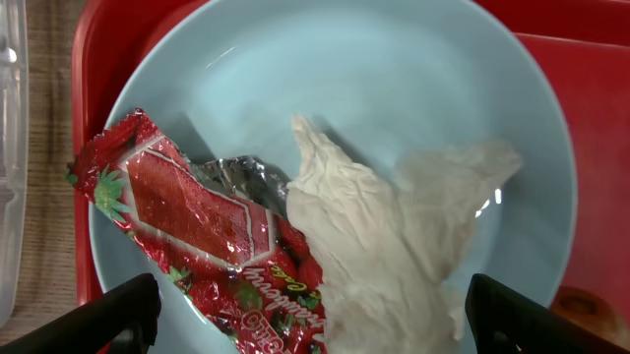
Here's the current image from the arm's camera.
(1) sideways move needed to align with the plate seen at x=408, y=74? Answer in cm. Number only. Use signs: + is right.
Solution: +3.7
(2) As viewed from the wrist camera, by how much is the plate above or below the gripper's line? Answer in cm. Number only. Count down as positive.
Solution: -5.4
(3) What's the sideways correction so the jaws line up with the wrapper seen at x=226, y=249? Answer in cm. Number only. Count right as positive.
Solution: -3.2
(4) What forward distance along the gripper's axis separates the fingertips from the wrapper? Answer in cm. Number only.
Solution: 2.4
